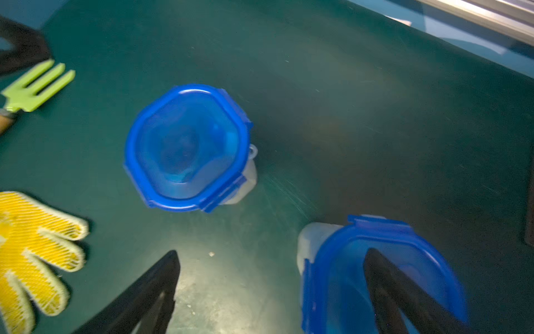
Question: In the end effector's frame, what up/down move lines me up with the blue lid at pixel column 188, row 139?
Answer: 0.036 meters up

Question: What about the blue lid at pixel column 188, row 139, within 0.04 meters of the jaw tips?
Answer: no

